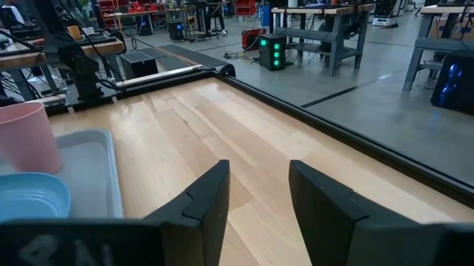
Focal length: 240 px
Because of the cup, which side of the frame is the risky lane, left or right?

left

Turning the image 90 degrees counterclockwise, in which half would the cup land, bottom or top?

bottom

